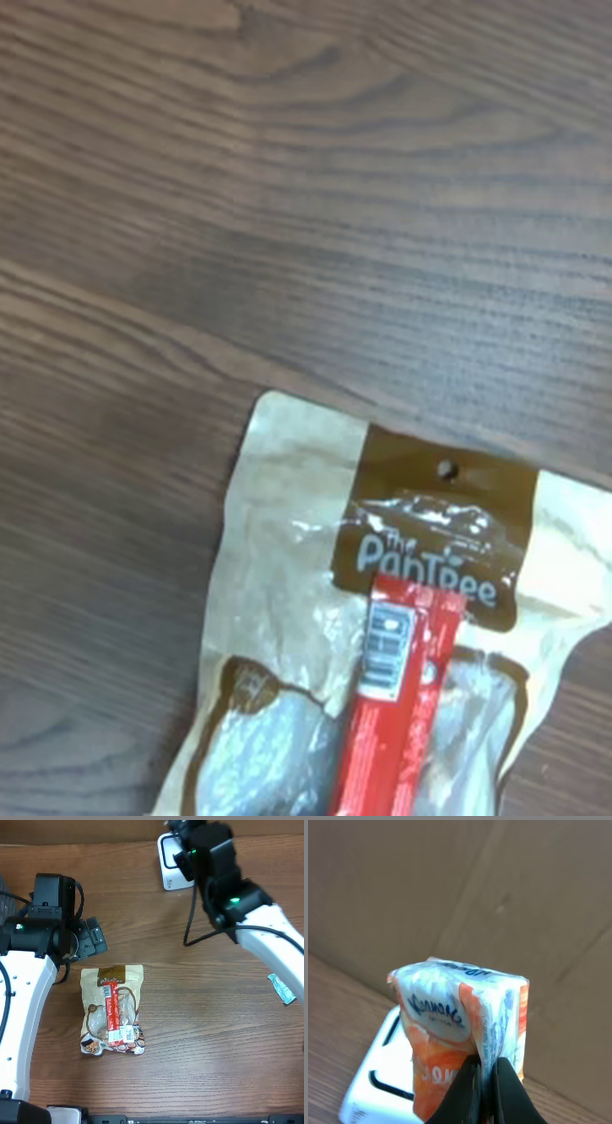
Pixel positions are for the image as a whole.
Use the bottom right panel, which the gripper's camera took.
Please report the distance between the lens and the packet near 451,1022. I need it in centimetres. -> It's 9.6 cm away.
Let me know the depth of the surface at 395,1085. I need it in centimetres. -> Maybe 28.0 cm.
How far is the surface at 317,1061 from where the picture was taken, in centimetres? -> Looks like 33.6 cm.
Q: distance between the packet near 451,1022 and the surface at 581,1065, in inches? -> 13.0 in or so.
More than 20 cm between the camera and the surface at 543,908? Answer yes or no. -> Yes.
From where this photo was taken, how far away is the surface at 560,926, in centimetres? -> The depth is 26.4 cm.
